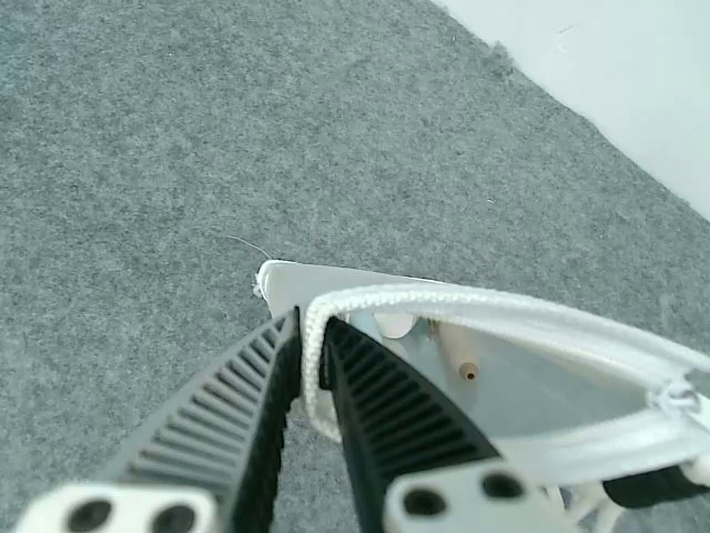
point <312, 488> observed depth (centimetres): 26.6
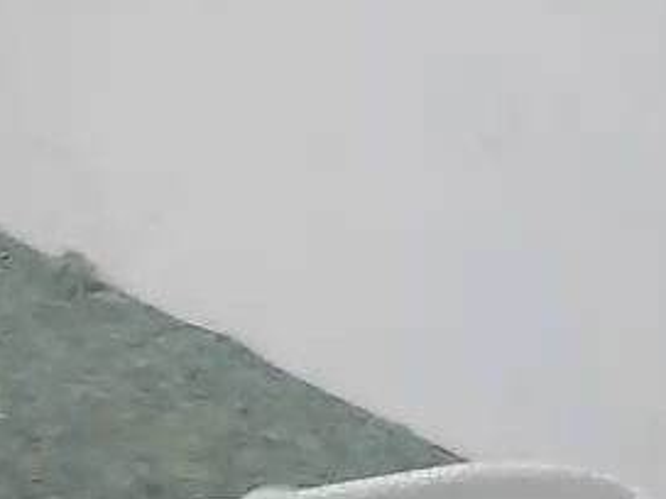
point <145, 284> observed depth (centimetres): 63.8
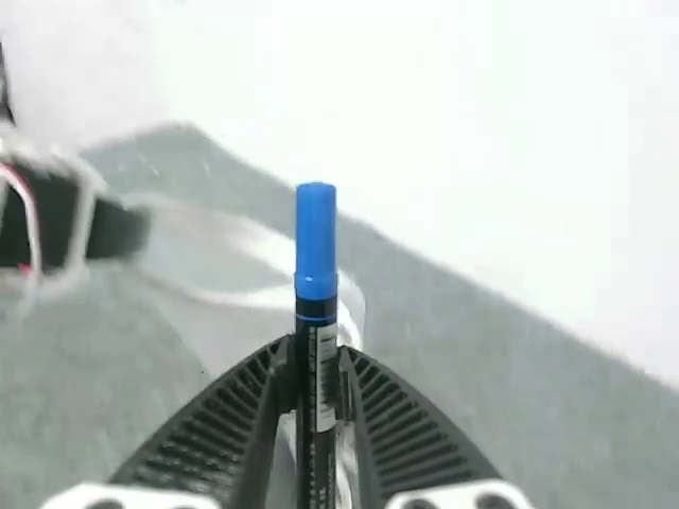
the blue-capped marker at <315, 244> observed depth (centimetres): 11.5
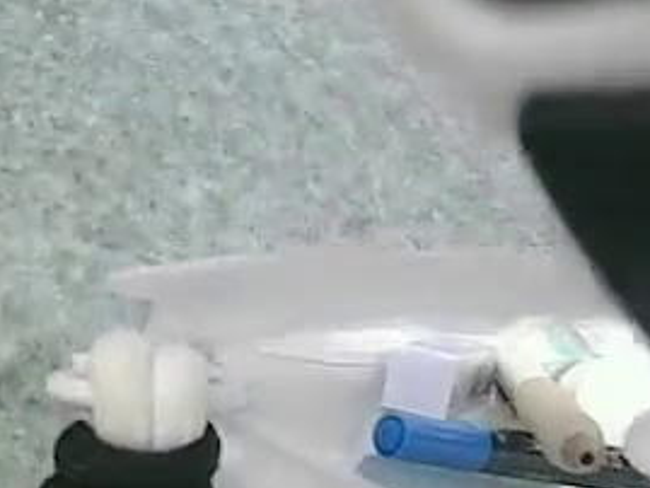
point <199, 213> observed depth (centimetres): 31.4
